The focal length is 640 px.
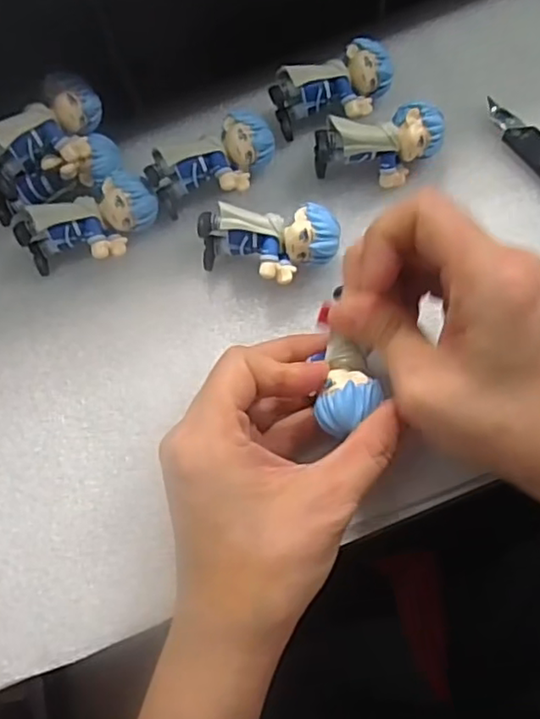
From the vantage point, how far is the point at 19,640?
0.834 ft

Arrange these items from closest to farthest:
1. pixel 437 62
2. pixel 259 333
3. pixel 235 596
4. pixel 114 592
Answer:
1. pixel 235 596
2. pixel 114 592
3. pixel 259 333
4. pixel 437 62

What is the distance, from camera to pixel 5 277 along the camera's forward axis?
0.306 m

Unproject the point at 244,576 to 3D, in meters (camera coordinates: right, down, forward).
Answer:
(-0.008, 0.071, 0.211)

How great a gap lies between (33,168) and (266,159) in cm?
10.8

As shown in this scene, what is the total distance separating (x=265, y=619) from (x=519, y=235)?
0.673 feet

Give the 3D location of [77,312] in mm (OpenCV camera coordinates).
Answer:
(-91, -23, 301)

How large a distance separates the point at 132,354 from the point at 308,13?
7.80 inches

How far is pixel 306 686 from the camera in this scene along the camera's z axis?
44.1 centimetres

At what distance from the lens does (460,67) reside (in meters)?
0.327

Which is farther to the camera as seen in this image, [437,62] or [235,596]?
[437,62]

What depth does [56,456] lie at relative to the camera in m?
0.281

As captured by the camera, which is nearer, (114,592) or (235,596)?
(235,596)

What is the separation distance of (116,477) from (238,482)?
8.2 cm

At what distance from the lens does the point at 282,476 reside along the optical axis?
225 millimetres

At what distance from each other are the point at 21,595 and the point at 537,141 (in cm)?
30.7

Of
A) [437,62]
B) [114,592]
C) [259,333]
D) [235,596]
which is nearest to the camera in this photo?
[235,596]

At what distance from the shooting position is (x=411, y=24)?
1.097 feet

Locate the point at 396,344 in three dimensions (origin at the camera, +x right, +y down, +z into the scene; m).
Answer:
(0.046, -0.006, 0.229)

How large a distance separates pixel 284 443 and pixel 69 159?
16.0cm

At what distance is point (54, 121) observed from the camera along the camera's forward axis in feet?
0.930

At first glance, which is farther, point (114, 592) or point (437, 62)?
point (437, 62)

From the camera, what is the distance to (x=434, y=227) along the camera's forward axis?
0.204 m
